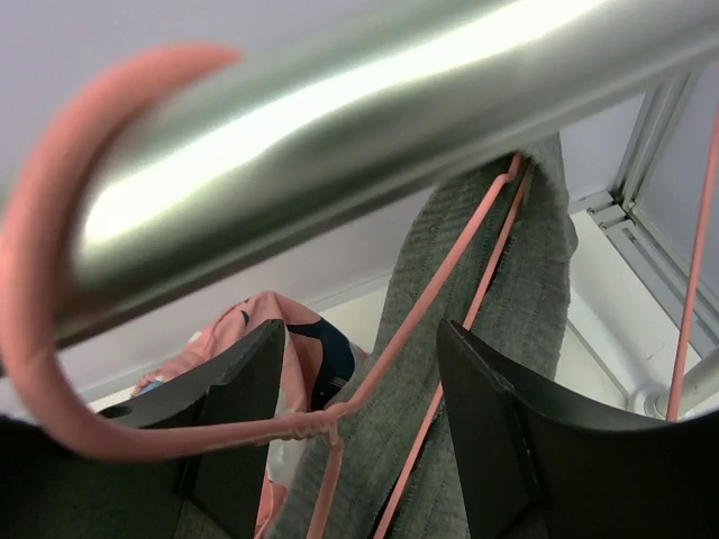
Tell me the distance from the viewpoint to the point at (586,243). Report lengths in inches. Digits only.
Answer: 23.5
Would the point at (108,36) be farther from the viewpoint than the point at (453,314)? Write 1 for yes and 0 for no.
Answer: 1
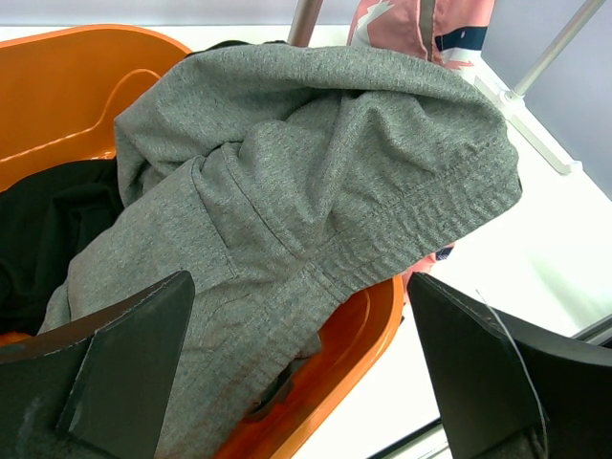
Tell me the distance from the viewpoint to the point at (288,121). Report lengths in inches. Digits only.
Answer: 10.0
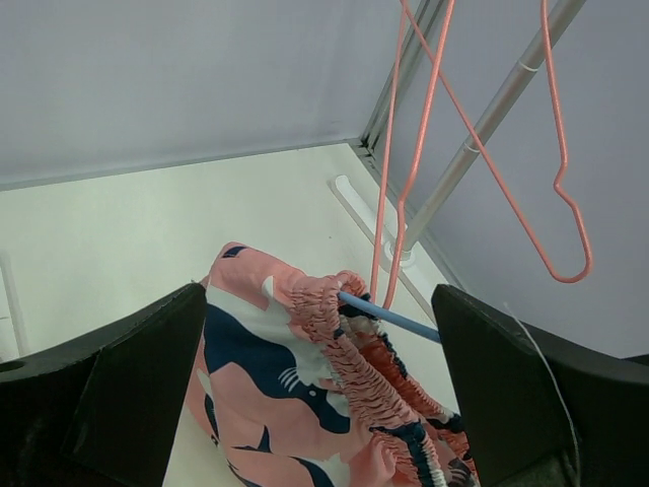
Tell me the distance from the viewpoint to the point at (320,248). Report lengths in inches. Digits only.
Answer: 25.5
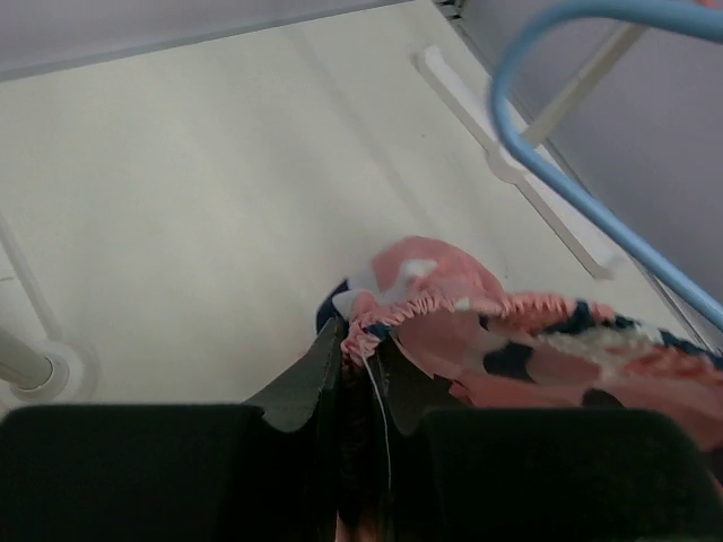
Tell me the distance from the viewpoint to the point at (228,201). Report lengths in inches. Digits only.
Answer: 17.4
